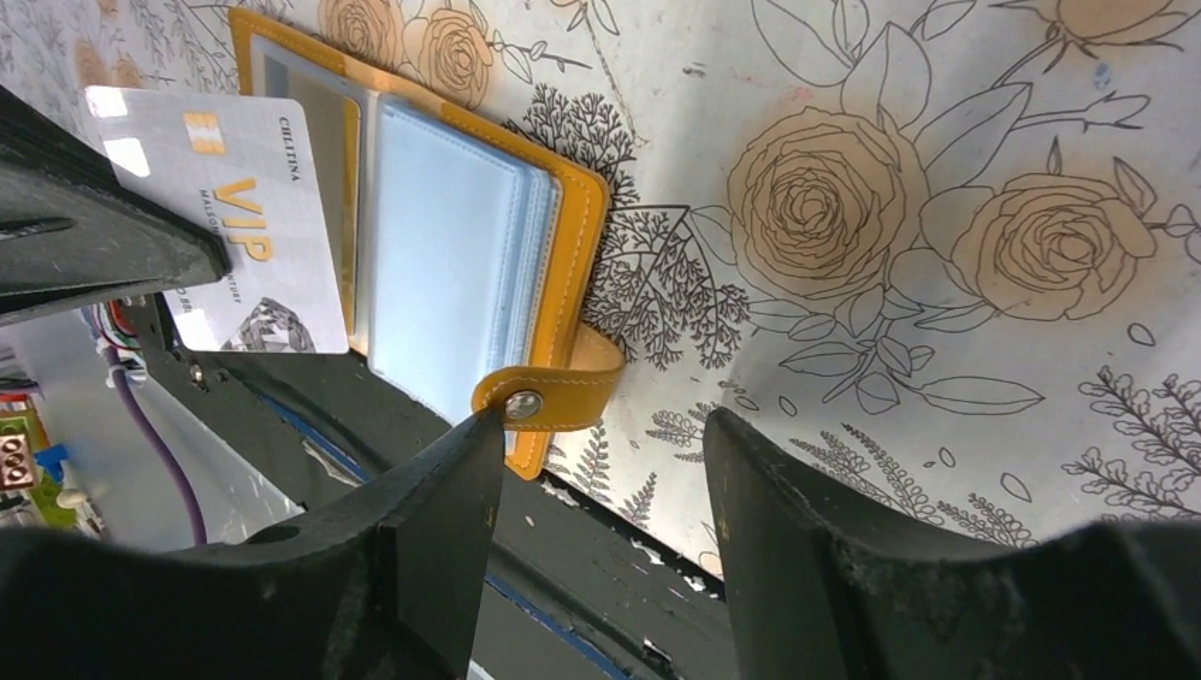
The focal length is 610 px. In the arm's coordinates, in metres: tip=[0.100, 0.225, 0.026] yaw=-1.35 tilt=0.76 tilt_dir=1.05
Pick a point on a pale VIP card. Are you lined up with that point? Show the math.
Pale VIP card: at (210, 152)
Spot straight below the gripper: (650, 388)
Gap right in the image ≈ -0.115 m
Gap up in the image ≈ 0.061 m
Image right, in the arm's axes = (cos(yaw), sin(yaw)) = (cos(-1.35), sin(-1.35)) = (0.219, -0.976)
Image up, in the arm's axes = (-sin(yaw), cos(yaw)) = (0.976, 0.219)
Move = gap right × image right + gap up × image up = -0.115 × (0.219, -0.976) + 0.061 × (0.976, 0.219) = (0.034, 0.126) m
Goal = tip + move = (0.100, 0.225) + (0.034, 0.126) = (0.134, 0.351) m
Length of the move = √(0.034² + 0.126²) = 0.131 m
Lined up (within 0.02 m)? 0.131 ≥ 0.02, so no
